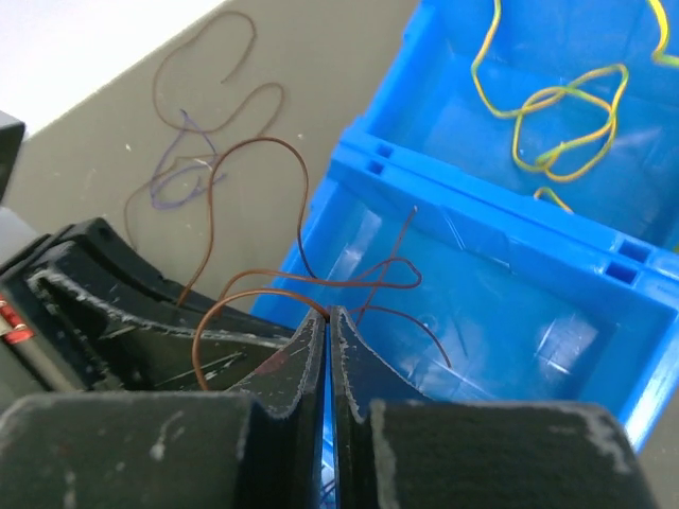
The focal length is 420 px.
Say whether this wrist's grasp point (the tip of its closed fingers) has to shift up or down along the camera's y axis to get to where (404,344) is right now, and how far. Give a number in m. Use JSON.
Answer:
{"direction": "down", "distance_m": 0.047}

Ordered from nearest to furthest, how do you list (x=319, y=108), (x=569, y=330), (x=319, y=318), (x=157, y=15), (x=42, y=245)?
(x=319, y=318) → (x=42, y=245) → (x=569, y=330) → (x=319, y=108) → (x=157, y=15)

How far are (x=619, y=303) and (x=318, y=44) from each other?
364 millimetres

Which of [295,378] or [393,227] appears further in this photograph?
[393,227]

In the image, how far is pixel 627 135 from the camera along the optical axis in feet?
0.951

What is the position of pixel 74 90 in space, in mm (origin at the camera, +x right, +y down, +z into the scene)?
(-387, -245, 601)

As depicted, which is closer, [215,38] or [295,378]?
[295,378]

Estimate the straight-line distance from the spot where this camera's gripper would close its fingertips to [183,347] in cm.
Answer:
7.1

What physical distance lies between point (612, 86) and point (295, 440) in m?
0.344

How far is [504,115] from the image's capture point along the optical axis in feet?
1.054

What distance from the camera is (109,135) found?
54.0 centimetres

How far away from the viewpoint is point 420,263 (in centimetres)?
33.2

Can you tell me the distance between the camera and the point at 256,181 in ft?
1.385

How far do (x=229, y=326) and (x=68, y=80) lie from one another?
1.947 ft

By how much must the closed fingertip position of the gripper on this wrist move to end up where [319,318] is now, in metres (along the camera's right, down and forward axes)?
(-0.002, -0.001, -0.020)

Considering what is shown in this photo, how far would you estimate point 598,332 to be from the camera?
273 mm

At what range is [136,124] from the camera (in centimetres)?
52.1

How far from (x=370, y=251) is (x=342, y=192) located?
0.058 meters

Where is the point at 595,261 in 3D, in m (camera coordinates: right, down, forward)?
(0.117, 0.002, 0.188)

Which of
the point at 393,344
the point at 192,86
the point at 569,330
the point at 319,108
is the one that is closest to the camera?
the point at 569,330

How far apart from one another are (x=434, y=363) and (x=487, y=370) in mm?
38

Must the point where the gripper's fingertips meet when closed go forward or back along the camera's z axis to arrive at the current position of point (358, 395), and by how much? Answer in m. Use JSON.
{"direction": "back", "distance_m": 0.074}

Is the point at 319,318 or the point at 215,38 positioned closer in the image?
the point at 319,318

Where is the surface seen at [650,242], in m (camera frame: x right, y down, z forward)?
(0.206, -0.010, 0.272)

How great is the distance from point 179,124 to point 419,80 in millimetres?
294

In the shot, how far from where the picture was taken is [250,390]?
0.078 meters

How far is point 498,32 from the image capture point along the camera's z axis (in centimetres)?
30.4
